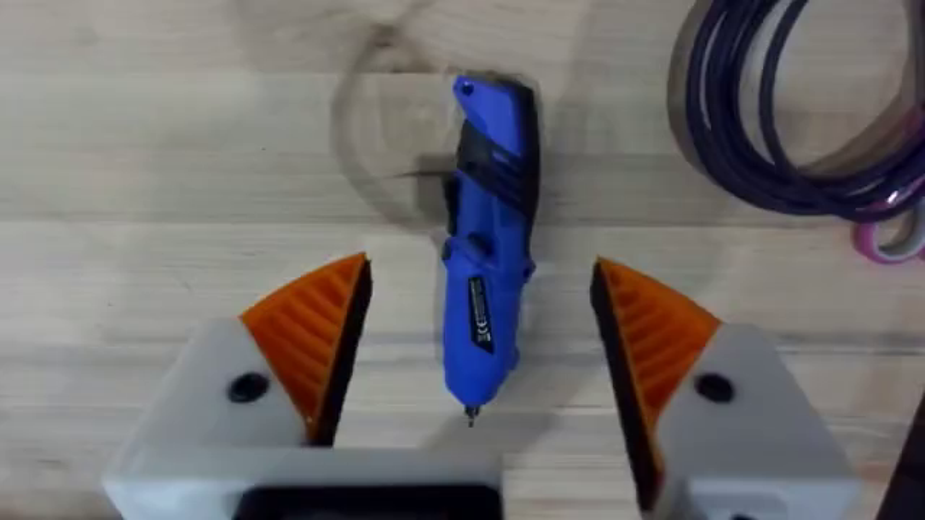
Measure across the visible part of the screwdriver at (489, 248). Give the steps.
Physical span ~ 5.1 cm
Edges: (443, 245), (529, 251)
Span in the image = sqrt((529 - 443)**2 + (251 - 245)**2) = 86 px
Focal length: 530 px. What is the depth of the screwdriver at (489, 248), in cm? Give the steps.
Depth = focal length * physical span / span in the image = 530 * 5.1 / 86 = 31.4 cm
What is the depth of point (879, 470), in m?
0.403
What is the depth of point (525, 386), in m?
0.382
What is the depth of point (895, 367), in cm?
37.2
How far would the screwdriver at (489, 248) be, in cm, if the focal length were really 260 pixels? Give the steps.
Depth = focal length * physical span / span in the image = 260 * 5.1 / 86 = 15.4 cm
